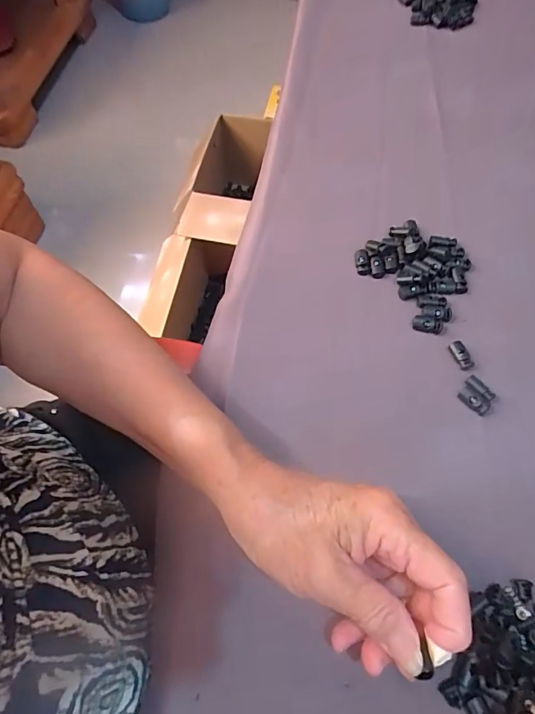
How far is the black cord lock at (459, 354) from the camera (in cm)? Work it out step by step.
Edge pixels: (452, 342), (470, 370)
Physical size: about 2.4 cm
Apparent size = sqrt((470 - 452)^2 + (370 - 342)^2) = 33 px
Focal length: about 460 px
Distance from the camera = focal length * physical size / apparent size = 460 * 2.4 / 33 = 33.5 cm
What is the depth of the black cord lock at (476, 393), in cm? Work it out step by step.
Edge pixels: (463, 383), (491, 407)
Physical size: about 2.5 cm
Apparent size = sqrt((491 - 463)^2 + (407 - 383)^2) = 37 px
Distance from the camera = focal length * physical size / apparent size = 460 * 2.5 / 37 = 31.1 cm
